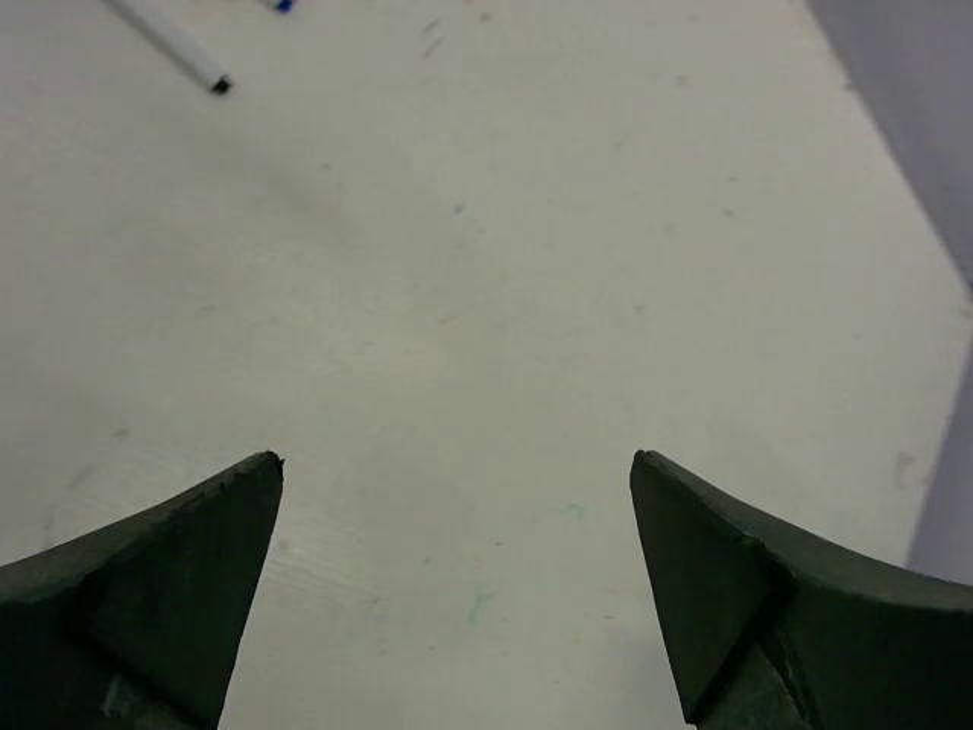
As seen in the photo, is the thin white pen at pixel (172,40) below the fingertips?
no
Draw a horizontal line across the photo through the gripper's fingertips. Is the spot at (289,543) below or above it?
below
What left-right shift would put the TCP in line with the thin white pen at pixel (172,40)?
5 inches left
